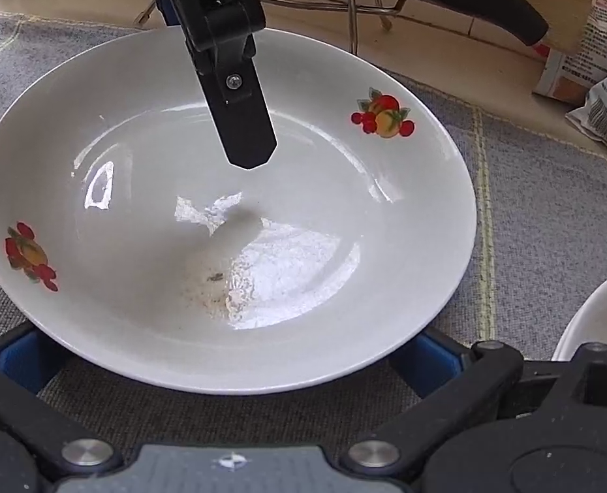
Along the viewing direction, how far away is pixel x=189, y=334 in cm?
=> 13.6 centimeters.
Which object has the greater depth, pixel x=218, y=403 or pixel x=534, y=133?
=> Pixel x=534, y=133.
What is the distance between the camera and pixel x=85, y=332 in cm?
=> 10.9 centimeters.
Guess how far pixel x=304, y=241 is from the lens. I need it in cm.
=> 16.5 centimeters.
